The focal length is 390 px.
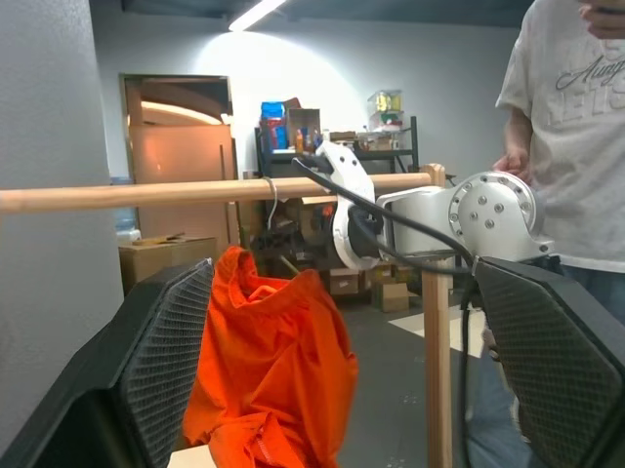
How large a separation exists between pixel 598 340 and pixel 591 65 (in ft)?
2.882

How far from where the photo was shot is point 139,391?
62 mm

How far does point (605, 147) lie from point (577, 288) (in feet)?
2.641

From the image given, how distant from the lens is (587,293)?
0.071 meters

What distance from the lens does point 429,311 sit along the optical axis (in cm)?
57.8

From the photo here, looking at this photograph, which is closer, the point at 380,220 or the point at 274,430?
the point at 380,220

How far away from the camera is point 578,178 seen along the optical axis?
2.433ft

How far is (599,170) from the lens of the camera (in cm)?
70.7

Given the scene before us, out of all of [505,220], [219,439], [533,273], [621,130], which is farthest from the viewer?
[621,130]

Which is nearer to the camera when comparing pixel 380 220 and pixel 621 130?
pixel 380 220

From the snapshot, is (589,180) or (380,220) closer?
(380,220)

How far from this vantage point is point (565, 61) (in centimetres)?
76.2

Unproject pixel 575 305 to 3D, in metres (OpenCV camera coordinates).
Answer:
(0.047, 0.013, 0.068)

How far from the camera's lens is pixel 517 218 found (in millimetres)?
245

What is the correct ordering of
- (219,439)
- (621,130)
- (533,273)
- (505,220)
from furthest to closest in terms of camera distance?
(621,130) → (219,439) → (505,220) → (533,273)

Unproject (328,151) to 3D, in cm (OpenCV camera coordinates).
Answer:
(1.3, -6.8, 31.3)

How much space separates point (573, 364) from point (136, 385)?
2.88 inches

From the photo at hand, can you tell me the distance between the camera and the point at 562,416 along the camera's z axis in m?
0.068

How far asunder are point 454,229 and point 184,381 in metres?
0.232

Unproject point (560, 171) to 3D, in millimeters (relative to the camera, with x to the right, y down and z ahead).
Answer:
(504, -131, 776)

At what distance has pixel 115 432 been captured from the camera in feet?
0.197

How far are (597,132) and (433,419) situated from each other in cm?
59.9

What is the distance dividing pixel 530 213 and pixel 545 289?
0.651ft
